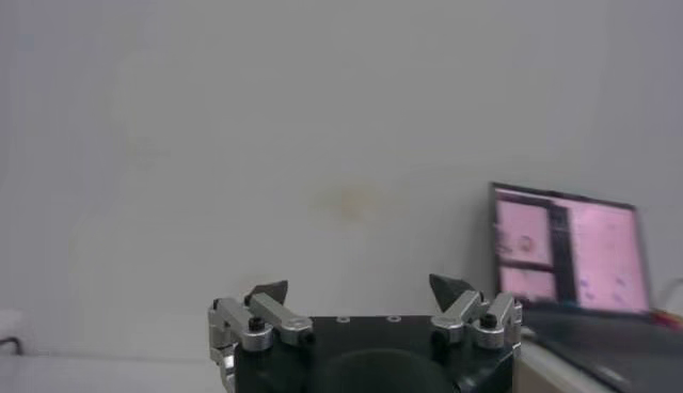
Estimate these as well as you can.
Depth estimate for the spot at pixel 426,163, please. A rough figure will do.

Around 71 centimeters

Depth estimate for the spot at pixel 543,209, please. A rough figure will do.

Around 72 centimeters

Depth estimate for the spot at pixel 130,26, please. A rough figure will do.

Around 60 centimeters

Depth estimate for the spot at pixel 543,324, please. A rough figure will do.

Around 58 centimeters

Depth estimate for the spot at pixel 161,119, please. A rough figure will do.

Around 61 centimeters

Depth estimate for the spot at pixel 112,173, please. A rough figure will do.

Around 60 centimeters

